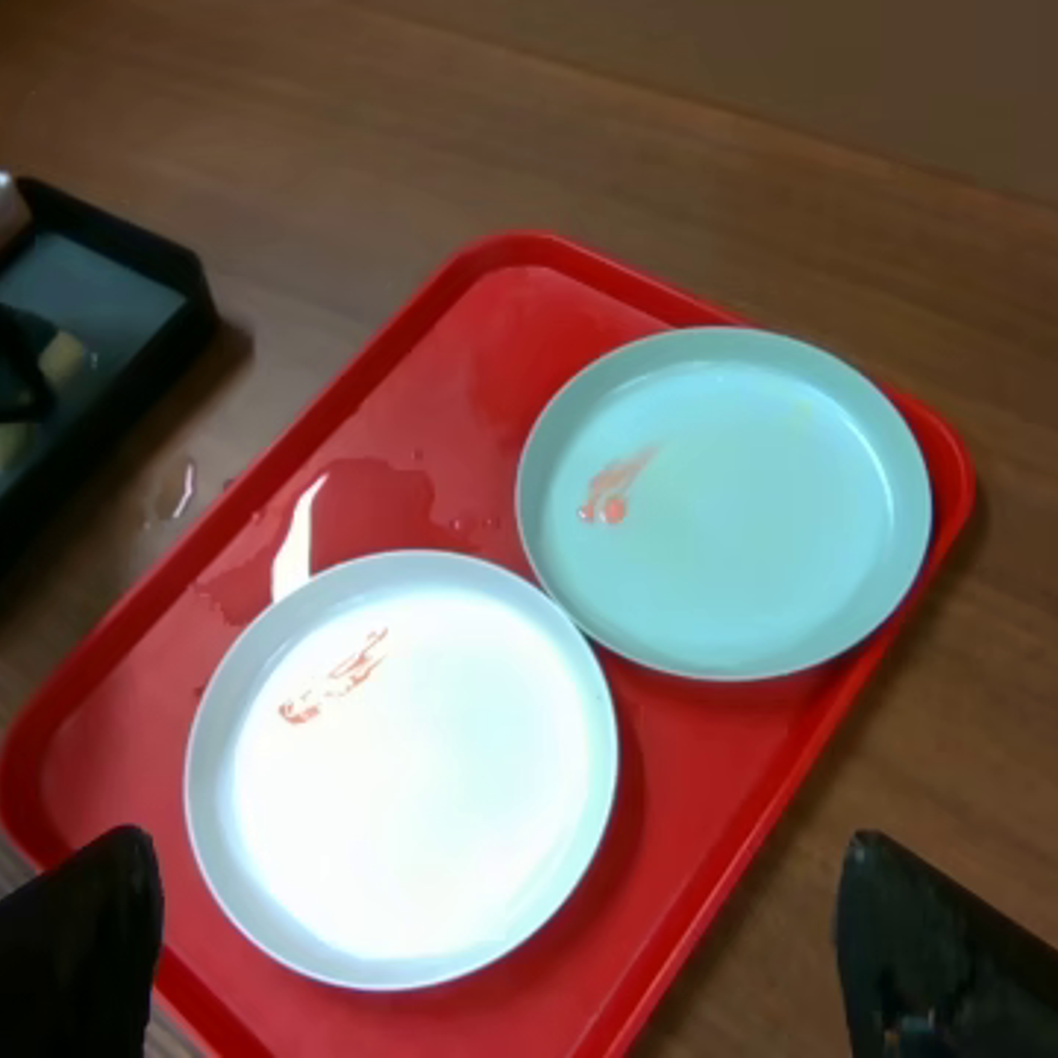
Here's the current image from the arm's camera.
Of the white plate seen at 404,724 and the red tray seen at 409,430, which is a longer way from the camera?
The red tray
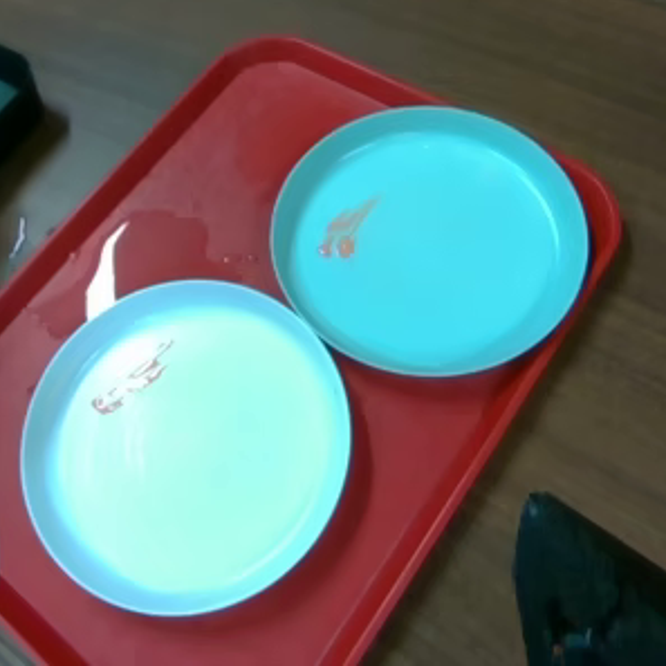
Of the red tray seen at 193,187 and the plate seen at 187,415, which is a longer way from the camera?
The red tray
